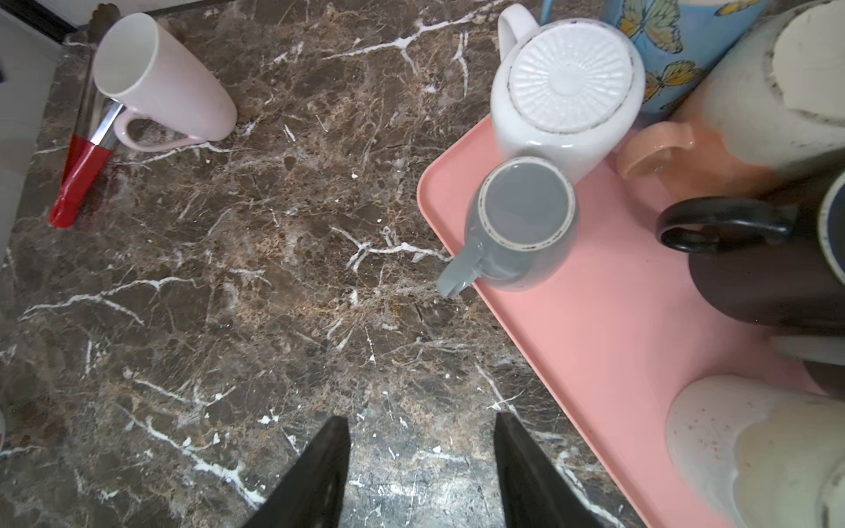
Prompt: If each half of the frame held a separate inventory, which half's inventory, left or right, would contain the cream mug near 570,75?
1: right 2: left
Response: 1

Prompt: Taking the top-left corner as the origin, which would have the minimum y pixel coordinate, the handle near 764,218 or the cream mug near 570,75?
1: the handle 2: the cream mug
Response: 2

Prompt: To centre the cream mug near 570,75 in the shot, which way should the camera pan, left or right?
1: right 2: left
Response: 1

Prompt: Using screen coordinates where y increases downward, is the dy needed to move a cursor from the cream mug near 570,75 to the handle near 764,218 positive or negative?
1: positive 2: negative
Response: 1

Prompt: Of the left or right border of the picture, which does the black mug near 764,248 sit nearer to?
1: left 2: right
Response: 2

